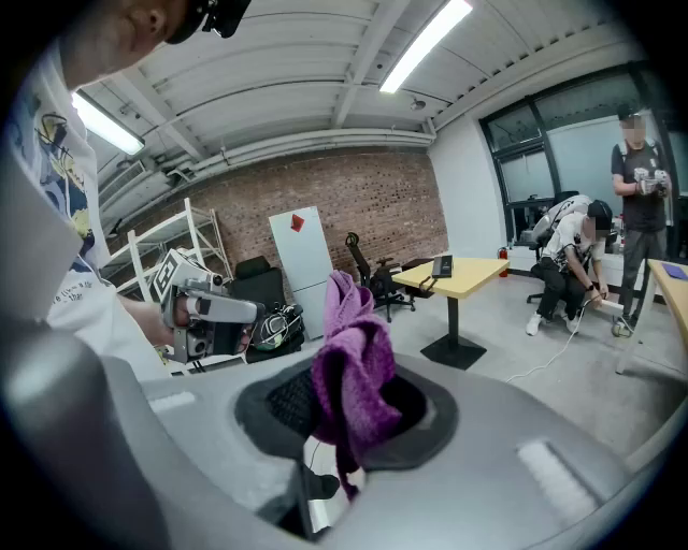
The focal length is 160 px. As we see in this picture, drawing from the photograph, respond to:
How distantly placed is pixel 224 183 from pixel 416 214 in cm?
308.2

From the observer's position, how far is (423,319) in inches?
66.97

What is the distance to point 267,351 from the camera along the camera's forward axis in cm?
100.8

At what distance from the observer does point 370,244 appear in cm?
251.2

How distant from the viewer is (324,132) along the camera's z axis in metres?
1.696

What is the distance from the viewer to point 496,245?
204.0cm

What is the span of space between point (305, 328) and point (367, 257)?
139.3cm

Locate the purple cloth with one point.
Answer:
(355, 359)

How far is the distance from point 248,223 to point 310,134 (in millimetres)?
1419

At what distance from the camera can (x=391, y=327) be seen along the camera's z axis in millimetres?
1767

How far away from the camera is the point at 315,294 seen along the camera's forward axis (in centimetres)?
175.5

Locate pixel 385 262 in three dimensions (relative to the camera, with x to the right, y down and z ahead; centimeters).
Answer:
(48.8, -15.2, 221.2)

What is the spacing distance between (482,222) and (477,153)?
1112 millimetres

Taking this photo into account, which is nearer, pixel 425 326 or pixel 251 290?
pixel 251 290

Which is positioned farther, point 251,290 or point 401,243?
point 401,243

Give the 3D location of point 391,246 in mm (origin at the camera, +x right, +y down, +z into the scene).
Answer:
(690, -448, 2623)

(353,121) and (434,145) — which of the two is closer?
(353,121)

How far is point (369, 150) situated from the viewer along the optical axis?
2.297 meters
